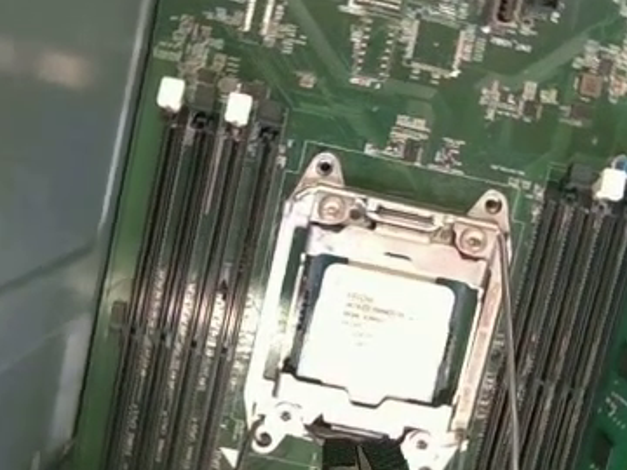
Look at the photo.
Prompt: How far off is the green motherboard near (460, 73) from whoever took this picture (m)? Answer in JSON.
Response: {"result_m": 0.222}

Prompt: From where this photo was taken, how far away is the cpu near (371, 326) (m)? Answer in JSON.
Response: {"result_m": 0.225}

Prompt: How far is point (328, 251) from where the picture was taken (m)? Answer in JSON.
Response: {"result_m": 0.223}

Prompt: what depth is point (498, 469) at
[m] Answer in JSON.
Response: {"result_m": 0.239}

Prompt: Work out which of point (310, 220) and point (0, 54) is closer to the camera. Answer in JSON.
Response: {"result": "point (0, 54)"}

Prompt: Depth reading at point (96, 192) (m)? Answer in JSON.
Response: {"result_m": 0.211}

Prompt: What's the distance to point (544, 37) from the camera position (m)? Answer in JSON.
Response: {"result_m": 0.220}

